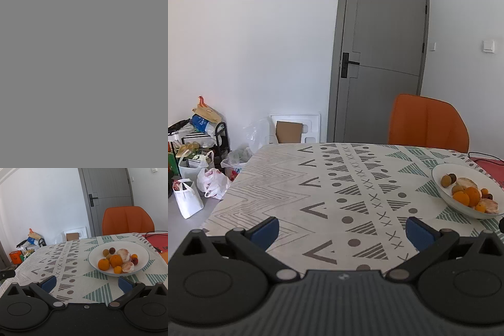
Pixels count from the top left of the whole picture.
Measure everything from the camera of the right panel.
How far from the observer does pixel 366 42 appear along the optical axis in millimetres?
1429

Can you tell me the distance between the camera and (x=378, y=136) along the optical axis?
6.073 feet

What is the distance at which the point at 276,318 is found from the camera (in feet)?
0.124

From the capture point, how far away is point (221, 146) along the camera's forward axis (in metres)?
1.578

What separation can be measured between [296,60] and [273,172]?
4.663 feet

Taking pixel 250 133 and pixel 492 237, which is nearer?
pixel 492 237

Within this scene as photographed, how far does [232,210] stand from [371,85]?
1647 millimetres

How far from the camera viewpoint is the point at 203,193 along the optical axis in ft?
4.370

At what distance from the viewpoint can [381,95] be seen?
5.513 feet

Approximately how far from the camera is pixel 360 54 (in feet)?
4.854

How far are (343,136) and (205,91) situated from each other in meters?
1.460

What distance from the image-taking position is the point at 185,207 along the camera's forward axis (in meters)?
1.057

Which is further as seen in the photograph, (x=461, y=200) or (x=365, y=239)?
(x=461, y=200)

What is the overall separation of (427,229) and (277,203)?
27.0cm

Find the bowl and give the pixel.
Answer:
(443, 171)

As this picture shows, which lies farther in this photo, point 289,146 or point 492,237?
point 289,146

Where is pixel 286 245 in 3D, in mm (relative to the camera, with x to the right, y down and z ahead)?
(-70, 108, 246)

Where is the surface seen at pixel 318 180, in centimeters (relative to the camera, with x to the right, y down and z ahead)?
(-3.7, 2.5, 39.8)
